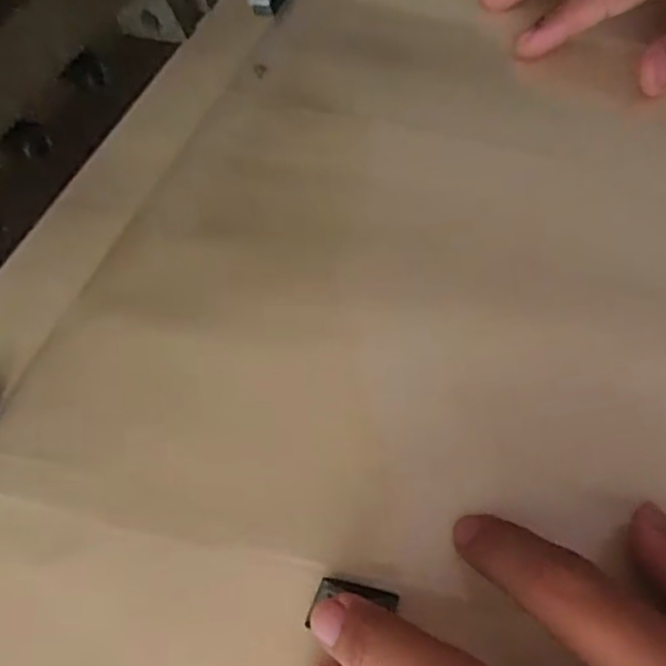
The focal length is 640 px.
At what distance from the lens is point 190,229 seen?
10.55 inches

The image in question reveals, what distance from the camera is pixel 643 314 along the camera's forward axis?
0.22m

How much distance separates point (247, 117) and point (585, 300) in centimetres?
16.8

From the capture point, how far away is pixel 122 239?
26.6 cm

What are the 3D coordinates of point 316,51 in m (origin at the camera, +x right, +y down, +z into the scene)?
(-0.004, -0.132, 0.328)

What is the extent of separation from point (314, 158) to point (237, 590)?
0.597ft

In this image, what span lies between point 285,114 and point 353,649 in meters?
0.23

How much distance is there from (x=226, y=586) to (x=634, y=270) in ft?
0.60

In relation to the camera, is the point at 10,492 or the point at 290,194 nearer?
the point at 10,492

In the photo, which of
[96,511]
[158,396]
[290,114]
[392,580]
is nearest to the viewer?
[392,580]

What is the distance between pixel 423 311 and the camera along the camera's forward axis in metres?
0.23

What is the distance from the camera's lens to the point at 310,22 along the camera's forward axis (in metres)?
0.34

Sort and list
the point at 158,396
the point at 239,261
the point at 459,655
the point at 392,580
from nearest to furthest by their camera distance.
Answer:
the point at 459,655 < the point at 392,580 < the point at 158,396 < the point at 239,261

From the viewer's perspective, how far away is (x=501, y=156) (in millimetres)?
269

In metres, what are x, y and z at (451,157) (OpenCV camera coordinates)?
(0.052, -0.073, 0.275)

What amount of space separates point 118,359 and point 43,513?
0.05 metres

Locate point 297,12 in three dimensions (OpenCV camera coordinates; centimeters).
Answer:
(-1.3, -15.7, 34.7)

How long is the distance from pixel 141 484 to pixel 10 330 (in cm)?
7.5

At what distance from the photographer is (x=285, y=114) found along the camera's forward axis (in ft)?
1.00

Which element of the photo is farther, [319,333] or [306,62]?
[306,62]

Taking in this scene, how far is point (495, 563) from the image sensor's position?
0.15 meters

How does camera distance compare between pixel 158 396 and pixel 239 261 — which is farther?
pixel 239 261

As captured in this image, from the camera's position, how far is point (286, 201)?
10.78 inches
